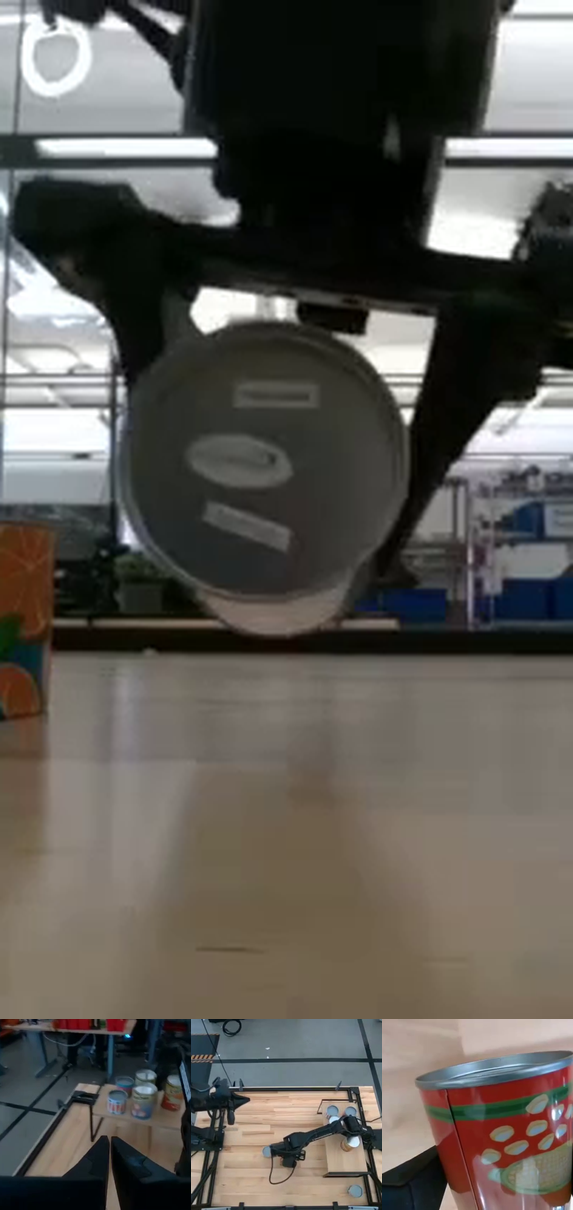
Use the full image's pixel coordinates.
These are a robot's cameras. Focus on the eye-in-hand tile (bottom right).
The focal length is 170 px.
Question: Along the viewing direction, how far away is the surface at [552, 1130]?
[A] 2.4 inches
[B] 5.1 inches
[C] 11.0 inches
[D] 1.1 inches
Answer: [A]

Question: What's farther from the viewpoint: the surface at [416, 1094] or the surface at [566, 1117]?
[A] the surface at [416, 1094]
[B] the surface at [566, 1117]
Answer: [A]

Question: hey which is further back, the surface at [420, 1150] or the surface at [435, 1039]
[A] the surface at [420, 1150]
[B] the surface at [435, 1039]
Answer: [A]

